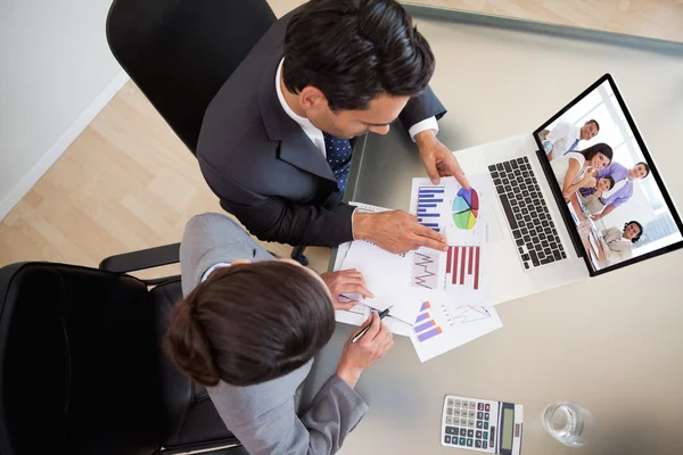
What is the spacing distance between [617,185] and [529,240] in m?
0.20

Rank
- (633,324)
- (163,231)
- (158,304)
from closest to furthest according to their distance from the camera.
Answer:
(633,324), (158,304), (163,231)

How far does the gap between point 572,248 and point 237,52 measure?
0.92 meters

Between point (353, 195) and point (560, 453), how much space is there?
0.69 meters

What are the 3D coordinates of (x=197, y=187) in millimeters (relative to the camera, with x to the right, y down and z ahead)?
(-620, -174, 2066)

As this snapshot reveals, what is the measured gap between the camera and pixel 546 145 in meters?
1.09

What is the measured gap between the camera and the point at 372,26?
828 mm

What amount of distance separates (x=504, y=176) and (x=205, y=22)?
77 cm

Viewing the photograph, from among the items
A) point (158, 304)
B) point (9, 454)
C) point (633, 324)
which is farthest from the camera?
point (158, 304)

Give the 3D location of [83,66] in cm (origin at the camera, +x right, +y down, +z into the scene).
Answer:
(-112, -70, 208)

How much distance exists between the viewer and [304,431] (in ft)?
3.07

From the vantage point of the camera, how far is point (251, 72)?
42.0 inches

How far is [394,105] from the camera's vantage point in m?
0.93

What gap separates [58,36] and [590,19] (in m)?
2.22

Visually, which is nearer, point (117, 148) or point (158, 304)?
point (158, 304)

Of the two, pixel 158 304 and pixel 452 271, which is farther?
pixel 158 304

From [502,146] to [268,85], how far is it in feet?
1.84

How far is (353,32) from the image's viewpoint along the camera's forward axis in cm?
82

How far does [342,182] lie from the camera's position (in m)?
1.36

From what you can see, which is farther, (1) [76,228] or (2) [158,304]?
(1) [76,228]

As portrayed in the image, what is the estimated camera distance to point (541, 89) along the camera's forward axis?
119cm

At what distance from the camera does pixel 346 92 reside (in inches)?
34.1

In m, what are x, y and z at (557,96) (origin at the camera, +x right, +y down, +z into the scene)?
(0.53, -0.32, 1.18)
